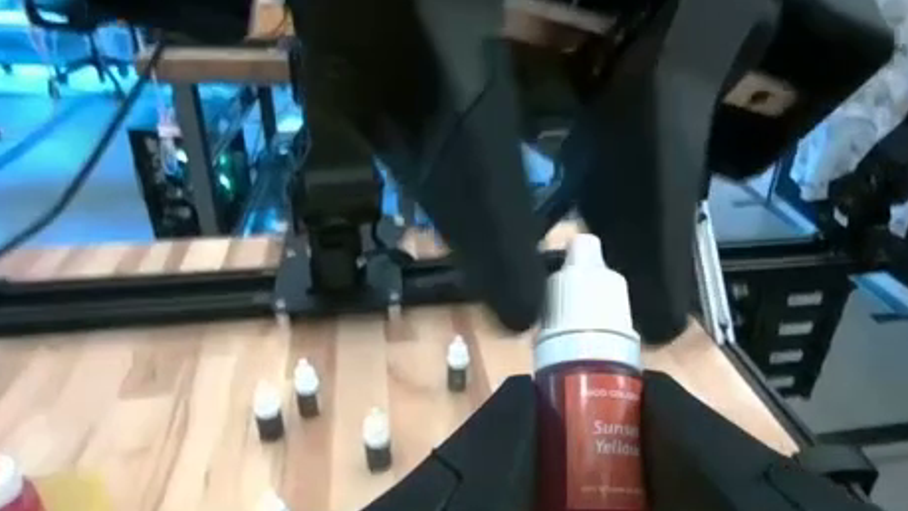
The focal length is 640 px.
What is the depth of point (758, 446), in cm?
7.8
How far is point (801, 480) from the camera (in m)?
0.07
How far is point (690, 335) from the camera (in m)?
0.65
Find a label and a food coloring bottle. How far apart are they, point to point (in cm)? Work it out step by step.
Label: at (589, 478), depth: about 9.0 cm
Food coloring bottle: at (589, 436), depth: about 9.3 cm
Gap across the image: about 0.5 cm
Depth gap = 9.3 - 9.0 = 0.3 cm
Straight-line distance = sqrt(gap across the image^2 + depth gap^2) = sqrt(0.5^2 + 0.3^2) = 0.6 cm
